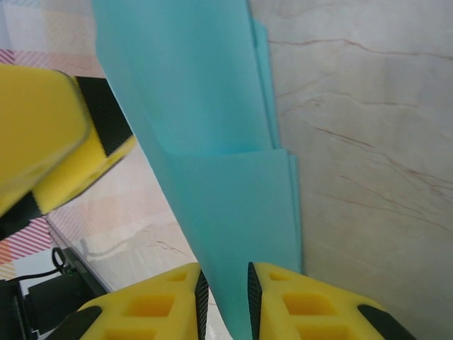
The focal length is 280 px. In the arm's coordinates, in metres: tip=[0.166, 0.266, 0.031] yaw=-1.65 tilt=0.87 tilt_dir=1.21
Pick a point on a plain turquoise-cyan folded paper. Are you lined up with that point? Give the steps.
Plain turquoise-cyan folded paper: at (205, 106)
Spot straight below the gripper: (240, 268)
Gap right in the image ~ -0.022 m
Gap up in the image ~ 0.054 m
Image right, in the arm's axes = (cos(yaw), sin(yaw)) = (cos(-1.65), sin(-1.65)) = (-0.079, -0.997)
Image up, in the arm's axes = (-sin(yaw), cos(yaw)) = (0.997, -0.079)
Move = gap right * image right + gap up * image up = -0.022 * (-0.079, -0.997) + 0.054 * (0.997, -0.079) = (0.056, 0.018) m
New position = tip + move = (0.166, 0.266) + (0.056, 0.018) = (0.222, 0.284) m
Length of the move = sqrt(0.056**2 + 0.018**2) = 0.059 m
Lined up (within 0.02 m)? 0.059 >= 0.02, so no
